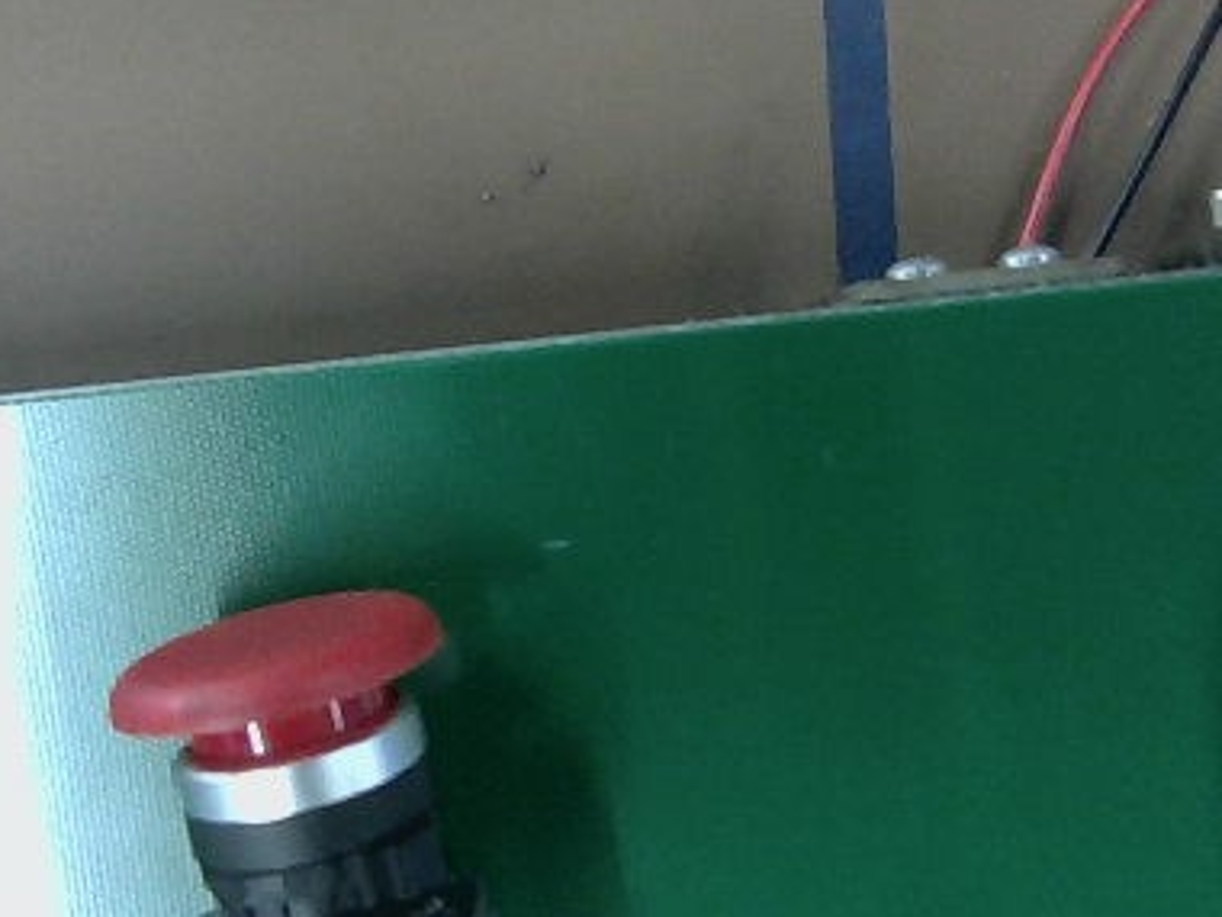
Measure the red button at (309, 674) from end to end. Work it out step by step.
Actual size ≈ 3.9 cm
Endpoints: (116, 723), (440, 642)
Apparent size = √((440 - 116)² + (723 - 642)²) = 334 px
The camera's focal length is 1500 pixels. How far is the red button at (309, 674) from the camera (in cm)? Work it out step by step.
Distance from the camera = focal length · actual size / apparent size = 1500 · 3.9 / 334 = 17.5 cm
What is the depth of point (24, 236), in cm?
26.1
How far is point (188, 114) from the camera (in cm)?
25.8
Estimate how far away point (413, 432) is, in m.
0.19
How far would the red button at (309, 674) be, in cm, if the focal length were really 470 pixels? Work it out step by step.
Distance from the camera = focal length · actual size / apparent size = 470 · 3.9 / 334 = 5.5 cm
